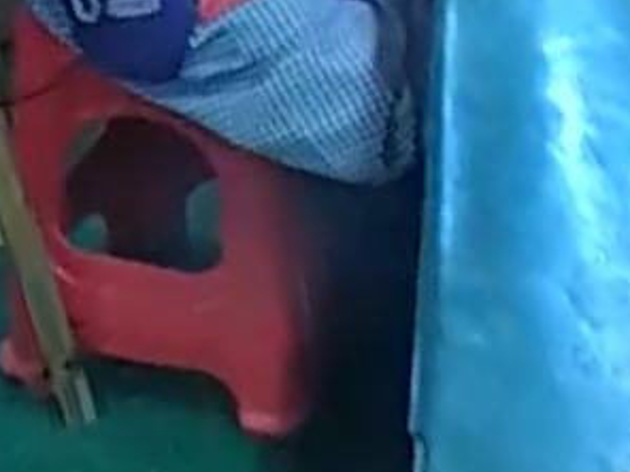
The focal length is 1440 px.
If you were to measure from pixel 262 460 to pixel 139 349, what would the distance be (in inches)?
6.88

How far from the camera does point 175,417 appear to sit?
1.538 m

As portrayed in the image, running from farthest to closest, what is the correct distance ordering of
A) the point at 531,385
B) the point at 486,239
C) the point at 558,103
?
the point at 558,103 → the point at 486,239 → the point at 531,385

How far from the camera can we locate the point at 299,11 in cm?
131.0

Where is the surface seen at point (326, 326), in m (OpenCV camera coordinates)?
(0.012, 0.090, 1.449)

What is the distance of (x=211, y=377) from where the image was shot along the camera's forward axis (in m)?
1.530

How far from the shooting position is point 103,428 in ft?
5.095

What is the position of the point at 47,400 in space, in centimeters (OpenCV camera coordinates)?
(-28.5, 17.6, 157.8)

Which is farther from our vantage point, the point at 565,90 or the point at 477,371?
the point at 565,90

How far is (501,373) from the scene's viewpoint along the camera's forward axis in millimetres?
556

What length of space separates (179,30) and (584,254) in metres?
0.831

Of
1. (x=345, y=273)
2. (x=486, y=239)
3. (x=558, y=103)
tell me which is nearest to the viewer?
(x=486, y=239)

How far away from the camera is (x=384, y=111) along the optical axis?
51.62 inches

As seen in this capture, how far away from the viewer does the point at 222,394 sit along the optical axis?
60.44 inches

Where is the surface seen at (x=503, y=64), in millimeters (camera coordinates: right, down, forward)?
(100, -91, 757)

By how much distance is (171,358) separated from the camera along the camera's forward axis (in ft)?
5.034

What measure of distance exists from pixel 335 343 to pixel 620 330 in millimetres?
882

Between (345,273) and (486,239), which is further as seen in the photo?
(345,273)

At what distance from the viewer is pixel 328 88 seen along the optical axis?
1304 mm

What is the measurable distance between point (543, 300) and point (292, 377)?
3.021ft

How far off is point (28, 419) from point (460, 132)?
38.88 inches

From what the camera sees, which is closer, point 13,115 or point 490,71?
point 490,71

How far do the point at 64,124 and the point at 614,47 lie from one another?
0.772m
